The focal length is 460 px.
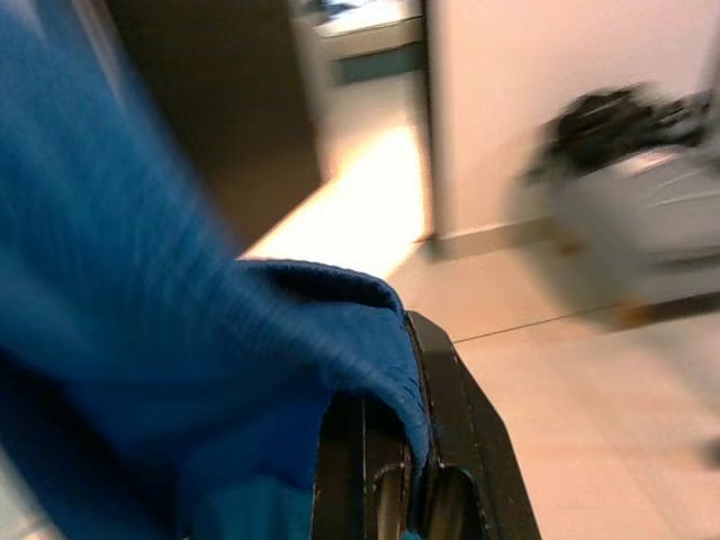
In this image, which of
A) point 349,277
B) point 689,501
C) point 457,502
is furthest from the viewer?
point 689,501

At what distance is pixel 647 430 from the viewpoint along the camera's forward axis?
2.748 feet

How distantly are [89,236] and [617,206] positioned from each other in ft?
3.214

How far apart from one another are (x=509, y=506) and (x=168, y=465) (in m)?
0.098

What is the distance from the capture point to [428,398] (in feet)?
0.233

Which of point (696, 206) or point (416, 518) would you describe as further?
point (696, 206)

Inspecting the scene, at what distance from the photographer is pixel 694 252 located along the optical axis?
0.808 m

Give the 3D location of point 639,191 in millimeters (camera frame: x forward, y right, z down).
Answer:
(873, 544, -139)

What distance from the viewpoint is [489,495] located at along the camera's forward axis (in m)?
0.061

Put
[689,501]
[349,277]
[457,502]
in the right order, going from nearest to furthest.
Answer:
[457,502], [349,277], [689,501]

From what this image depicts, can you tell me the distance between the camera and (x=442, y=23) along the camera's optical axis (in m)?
0.965

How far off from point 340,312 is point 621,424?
966 mm

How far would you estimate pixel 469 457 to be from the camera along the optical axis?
0.213 ft

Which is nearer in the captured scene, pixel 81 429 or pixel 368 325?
pixel 368 325

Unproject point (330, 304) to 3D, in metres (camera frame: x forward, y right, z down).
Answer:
(0.080, -0.005, 0.007)

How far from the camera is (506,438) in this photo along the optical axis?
74 mm

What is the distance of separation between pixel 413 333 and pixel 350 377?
0.017m

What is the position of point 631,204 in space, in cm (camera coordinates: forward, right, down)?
(85.9, 52.0, -11.3)

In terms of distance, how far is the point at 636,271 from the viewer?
0.868 meters

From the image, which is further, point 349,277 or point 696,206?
point 696,206

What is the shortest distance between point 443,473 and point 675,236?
3.031 feet

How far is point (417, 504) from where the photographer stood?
0.068 metres
